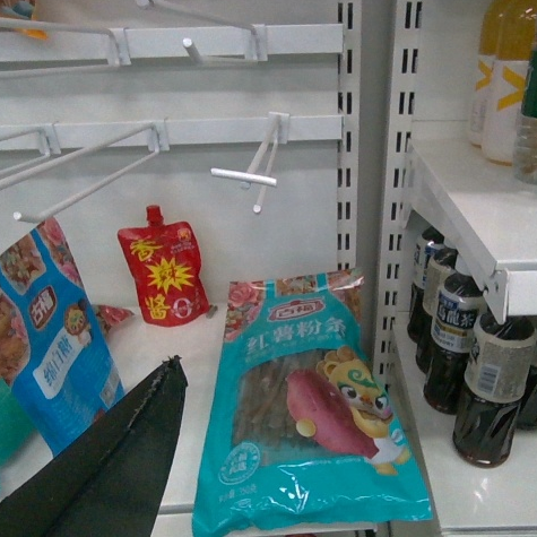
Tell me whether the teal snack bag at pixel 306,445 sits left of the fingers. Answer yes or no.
Yes
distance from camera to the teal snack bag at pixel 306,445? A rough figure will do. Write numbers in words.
Four hundred eleven millimetres
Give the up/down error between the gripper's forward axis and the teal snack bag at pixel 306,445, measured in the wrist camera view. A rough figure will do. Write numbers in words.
Two hundred seventy-three millimetres down
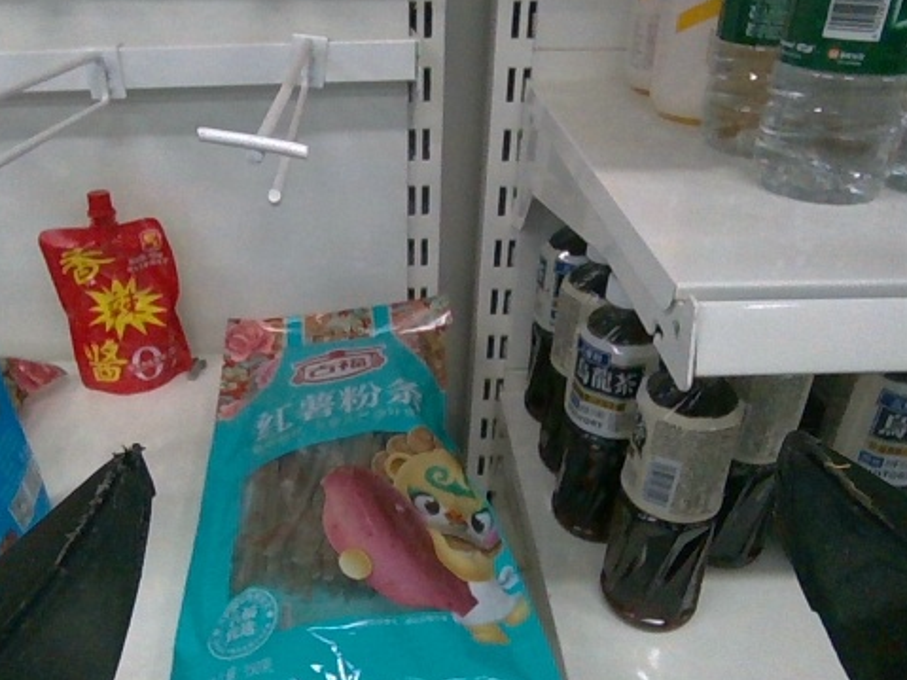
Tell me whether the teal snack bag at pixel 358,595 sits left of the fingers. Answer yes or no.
Yes
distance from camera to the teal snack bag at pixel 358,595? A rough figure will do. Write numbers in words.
Four hundred eleven millimetres
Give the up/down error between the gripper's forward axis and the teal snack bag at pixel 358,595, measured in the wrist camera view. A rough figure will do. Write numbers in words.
Two hundred seventy-three millimetres down
